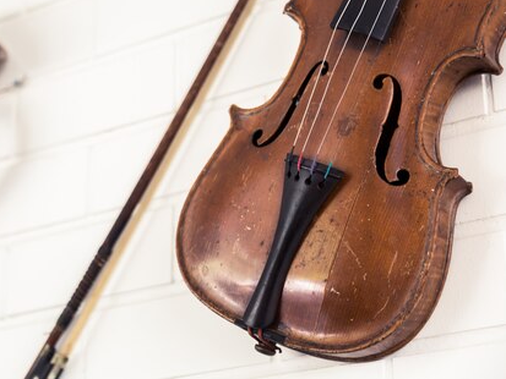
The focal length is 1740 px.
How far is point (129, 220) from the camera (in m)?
1.258
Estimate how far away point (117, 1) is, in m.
1.384
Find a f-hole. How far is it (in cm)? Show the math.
Position in the image: (390, 131)
Edges: (388, 75), (390, 183)
Apparent span = √((390 − 388)² + (183 − 75)²) = 108 px
Actual span ≈ 6.8 cm
Distance from the camera = focal length × actual span ÷ apparent span = 1740 × 6.8 ÷ 108 = 109.6 cm
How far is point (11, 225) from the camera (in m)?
1.341
